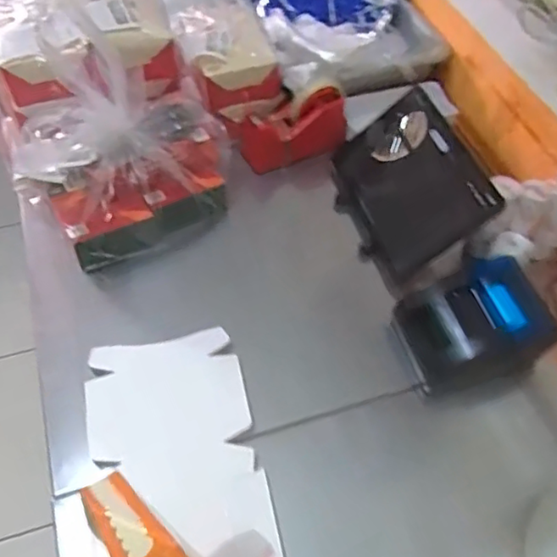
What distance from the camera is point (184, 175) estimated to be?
0.806m

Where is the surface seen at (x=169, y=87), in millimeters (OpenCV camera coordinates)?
(-156, -272, 853)

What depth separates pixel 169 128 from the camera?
0.775 meters

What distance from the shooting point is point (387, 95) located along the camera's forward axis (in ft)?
3.204

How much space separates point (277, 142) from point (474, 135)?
332 mm

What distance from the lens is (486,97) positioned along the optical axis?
2.869 feet

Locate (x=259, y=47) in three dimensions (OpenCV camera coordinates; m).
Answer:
(-0.029, -0.345, 0.892)

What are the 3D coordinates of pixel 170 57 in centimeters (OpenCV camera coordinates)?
(-15.0, -30.7, 83.1)

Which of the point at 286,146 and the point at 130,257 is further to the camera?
the point at 286,146

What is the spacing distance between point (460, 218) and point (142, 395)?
44.0cm

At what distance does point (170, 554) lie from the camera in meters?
0.275

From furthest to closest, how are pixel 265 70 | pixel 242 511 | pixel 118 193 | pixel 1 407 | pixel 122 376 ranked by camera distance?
pixel 1 407 → pixel 265 70 → pixel 118 193 → pixel 122 376 → pixel 242 511

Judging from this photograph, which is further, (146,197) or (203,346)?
(146,197)

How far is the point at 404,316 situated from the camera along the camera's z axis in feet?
2.381

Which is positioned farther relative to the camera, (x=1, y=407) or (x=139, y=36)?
(x=1, y=407)

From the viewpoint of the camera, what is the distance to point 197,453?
643mm

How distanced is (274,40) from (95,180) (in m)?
0.385

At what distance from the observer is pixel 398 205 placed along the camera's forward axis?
2.644 feet

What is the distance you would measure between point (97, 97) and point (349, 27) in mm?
476

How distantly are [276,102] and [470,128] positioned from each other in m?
0.314

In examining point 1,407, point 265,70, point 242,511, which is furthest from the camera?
point 1,407

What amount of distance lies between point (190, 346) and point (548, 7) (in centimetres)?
58.4

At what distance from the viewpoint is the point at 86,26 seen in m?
0.783
